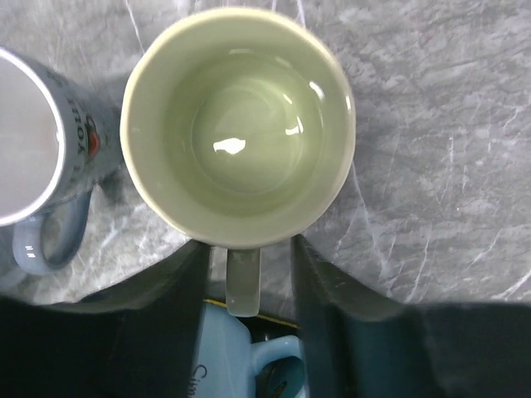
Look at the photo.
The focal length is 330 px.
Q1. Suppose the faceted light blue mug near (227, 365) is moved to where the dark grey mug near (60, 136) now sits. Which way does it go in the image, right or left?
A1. Left

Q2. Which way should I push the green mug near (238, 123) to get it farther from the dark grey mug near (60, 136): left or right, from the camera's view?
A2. Right

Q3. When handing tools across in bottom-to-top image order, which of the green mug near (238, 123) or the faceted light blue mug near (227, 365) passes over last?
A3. The green mug

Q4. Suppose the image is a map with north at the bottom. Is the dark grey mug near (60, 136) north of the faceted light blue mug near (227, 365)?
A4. No

